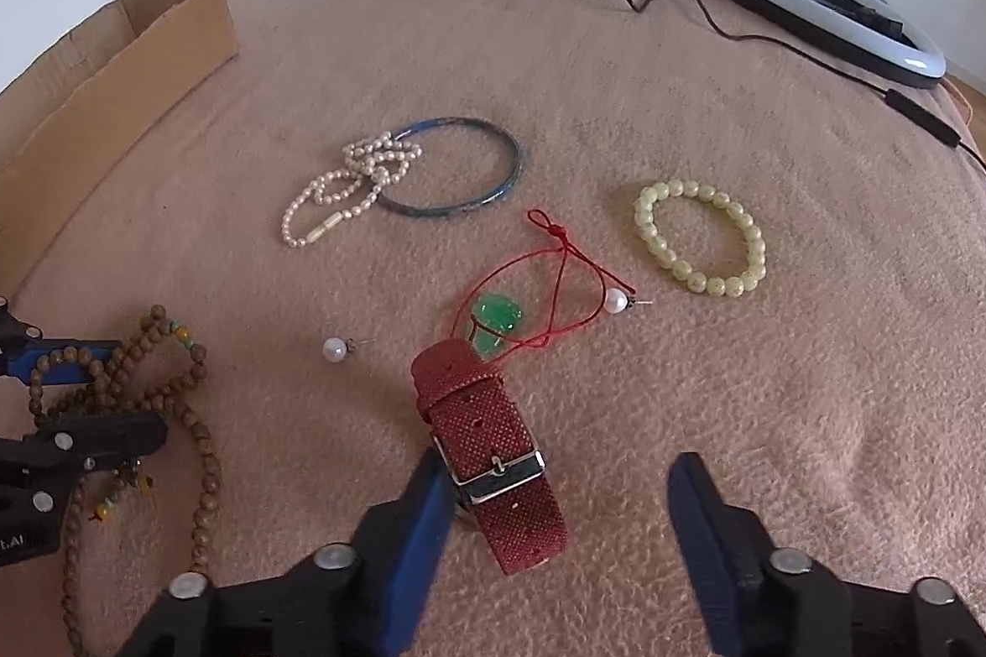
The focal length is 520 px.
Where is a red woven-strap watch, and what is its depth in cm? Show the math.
Position in the image: (491, 454)
Opposite edges: (449, 472), (528, 433)
Apparent size = sqrt((528 - 449)^2 + (472 - 433)^2) = 88 px
True size: about 1.9 cm
Distance from the camera = focal length * true size / apparent size = 520 * 1.9 / 88 = 11.2 cm
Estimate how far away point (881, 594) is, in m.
0.07
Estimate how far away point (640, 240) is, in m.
0.21
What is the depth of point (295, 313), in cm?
17.7
